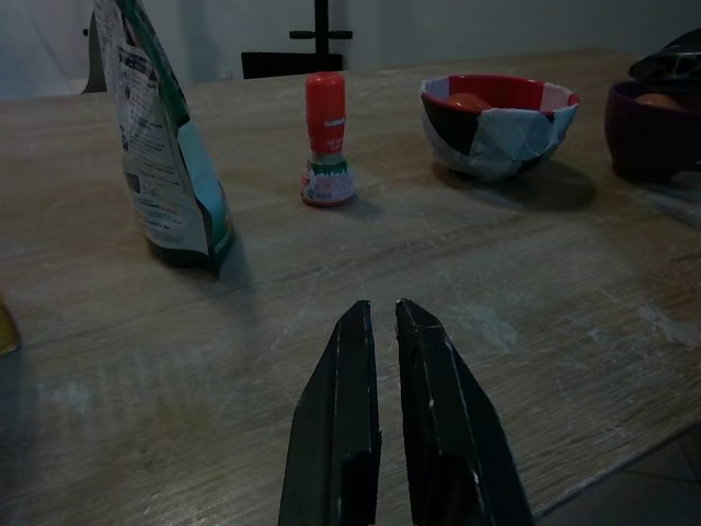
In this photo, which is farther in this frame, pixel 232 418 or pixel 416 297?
pixel 416 297

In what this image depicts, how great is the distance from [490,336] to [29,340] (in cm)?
23.6

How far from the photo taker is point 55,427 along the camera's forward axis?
0.18 meters

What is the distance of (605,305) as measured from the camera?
250mm

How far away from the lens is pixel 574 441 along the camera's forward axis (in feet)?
0.59

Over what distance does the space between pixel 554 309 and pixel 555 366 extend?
44mm

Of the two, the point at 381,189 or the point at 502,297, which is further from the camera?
the point at 381,189

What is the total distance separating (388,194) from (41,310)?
0.811ft

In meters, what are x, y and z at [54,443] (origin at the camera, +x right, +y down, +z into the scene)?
(-0.122, 0.076, 0.176)

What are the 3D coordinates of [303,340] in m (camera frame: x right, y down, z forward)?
(-0.026, 0.042, 0.224)

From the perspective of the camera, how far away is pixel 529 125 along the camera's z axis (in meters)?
0.32

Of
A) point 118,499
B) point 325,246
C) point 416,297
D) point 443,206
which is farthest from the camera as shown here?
point 443,206

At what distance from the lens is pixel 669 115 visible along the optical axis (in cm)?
34.1

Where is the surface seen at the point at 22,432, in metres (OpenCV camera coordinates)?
(-0.138, 0.073, 0.180)

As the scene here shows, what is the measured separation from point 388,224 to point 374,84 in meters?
0.42

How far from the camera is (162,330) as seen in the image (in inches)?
9.00

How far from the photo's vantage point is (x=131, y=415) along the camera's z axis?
186 mm

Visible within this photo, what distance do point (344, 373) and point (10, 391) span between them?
0.644ft

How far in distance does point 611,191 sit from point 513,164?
0.10 meters

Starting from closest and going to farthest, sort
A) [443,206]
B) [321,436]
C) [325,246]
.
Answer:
[321,436] → [325,246] → [443,206]

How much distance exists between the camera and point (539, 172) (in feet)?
1.32

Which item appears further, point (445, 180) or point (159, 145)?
point (445, 180)

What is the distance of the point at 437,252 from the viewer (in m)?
0.29
